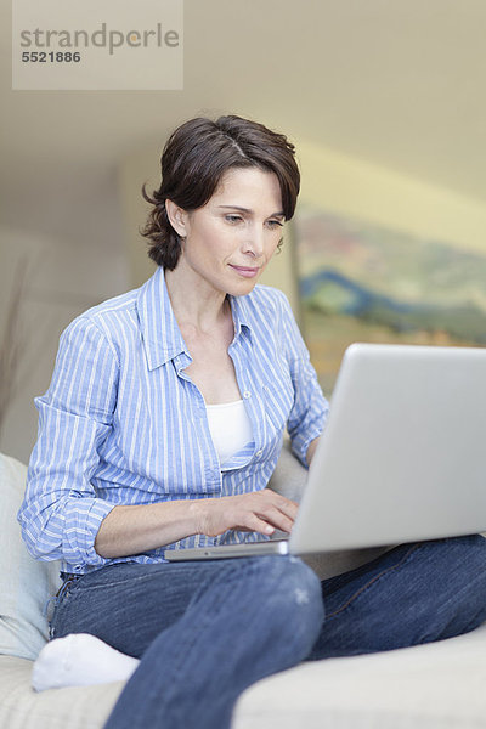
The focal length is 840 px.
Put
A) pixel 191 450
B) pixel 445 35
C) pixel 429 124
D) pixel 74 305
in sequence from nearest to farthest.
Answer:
pixel 191 450 → pixel 445 35 → pixel 429 124 → pixel 74 305

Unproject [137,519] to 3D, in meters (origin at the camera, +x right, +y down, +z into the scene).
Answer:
(-0.16, 0.24, 1.29)

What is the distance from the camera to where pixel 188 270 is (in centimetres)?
162

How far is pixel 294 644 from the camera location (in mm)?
982

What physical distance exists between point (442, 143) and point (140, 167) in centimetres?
176

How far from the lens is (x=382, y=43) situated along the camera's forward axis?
3.83 meters

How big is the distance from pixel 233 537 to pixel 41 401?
42 cm

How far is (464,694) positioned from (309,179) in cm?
415

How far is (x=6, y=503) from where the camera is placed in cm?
166

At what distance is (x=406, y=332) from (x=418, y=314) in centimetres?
14

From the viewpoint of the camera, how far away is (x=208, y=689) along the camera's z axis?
91 cm

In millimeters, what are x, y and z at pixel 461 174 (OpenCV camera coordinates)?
(1330, -1159, 5113)

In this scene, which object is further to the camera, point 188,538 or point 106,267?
point 106,267

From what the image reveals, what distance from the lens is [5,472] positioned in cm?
172

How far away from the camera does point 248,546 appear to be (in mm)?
1136

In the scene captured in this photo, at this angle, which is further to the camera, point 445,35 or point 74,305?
point 74,305

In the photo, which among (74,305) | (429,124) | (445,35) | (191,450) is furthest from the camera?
(74,305)

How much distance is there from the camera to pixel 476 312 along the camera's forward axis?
5242 mm

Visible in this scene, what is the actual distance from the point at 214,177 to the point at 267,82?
9.27 ft

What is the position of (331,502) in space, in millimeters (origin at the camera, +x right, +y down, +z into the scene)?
(107, 168, 1021)

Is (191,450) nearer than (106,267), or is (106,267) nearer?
(191,450)

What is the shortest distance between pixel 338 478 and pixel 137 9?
3.04 metres

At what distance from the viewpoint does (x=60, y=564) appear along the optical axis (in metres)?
1.65
